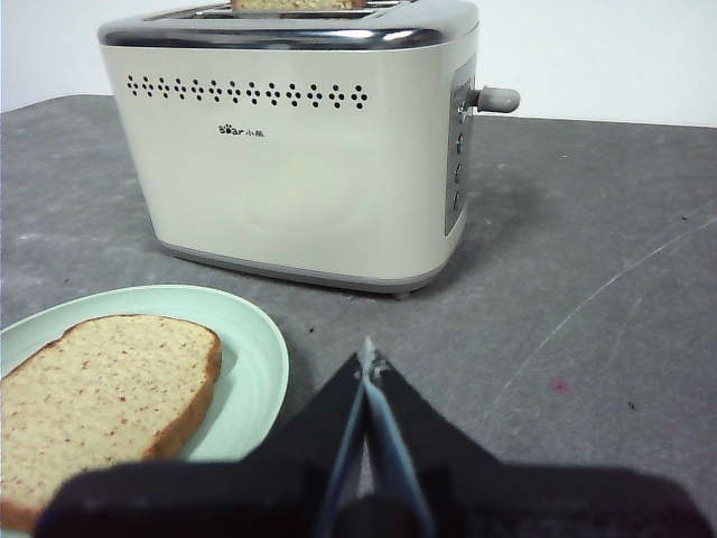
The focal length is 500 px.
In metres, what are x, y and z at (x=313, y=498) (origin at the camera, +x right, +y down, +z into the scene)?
(-0.007, 0.029, 0.064)

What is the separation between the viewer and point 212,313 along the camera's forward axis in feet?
1.09

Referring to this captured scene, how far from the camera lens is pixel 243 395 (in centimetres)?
28.8

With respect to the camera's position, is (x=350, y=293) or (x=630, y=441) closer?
(x=630, y=441)

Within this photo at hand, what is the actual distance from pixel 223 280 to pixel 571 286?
264 mm

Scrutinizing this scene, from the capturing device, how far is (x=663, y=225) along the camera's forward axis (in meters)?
0.44

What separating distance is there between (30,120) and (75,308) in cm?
66.3

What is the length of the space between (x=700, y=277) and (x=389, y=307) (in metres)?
0.23

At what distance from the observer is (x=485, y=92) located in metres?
0.35

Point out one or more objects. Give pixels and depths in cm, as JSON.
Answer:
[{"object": "side lever", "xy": [493, 100], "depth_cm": 35.1}, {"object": "bread", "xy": [100, 399], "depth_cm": 26.3}]

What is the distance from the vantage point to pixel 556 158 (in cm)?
58.8

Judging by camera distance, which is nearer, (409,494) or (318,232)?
(409,494)

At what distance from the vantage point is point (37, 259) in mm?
438

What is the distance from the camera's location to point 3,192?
56.9 centimetres

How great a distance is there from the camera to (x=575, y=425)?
26.6 cm

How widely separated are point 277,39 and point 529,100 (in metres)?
0.52

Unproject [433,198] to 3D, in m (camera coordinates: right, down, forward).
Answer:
(0.042, -0.044, 0.324)

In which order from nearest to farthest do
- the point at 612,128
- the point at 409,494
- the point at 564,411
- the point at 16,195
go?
the point at 409,494
the point at 564,411
the point at 16,195
the point at 612,128
